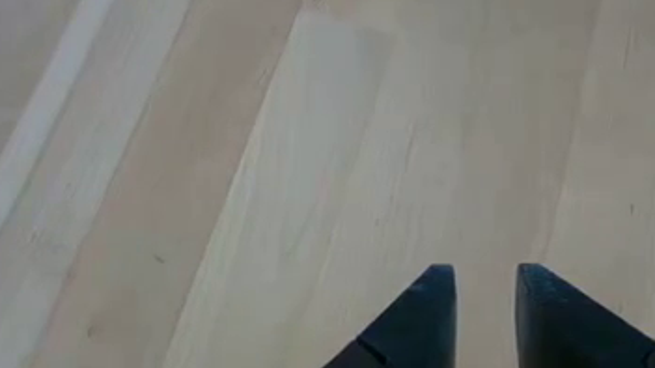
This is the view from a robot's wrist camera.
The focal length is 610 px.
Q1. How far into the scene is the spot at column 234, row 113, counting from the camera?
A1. 27.6 cm.

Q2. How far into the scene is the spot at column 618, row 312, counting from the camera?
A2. 24.9 cm.

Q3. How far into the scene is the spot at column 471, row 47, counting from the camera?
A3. 28.5 cm.

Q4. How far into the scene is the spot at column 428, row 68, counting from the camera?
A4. 28.2 cm.

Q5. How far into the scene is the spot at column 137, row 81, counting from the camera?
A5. 28.1 cm.

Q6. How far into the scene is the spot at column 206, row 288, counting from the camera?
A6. 25.4 cm.

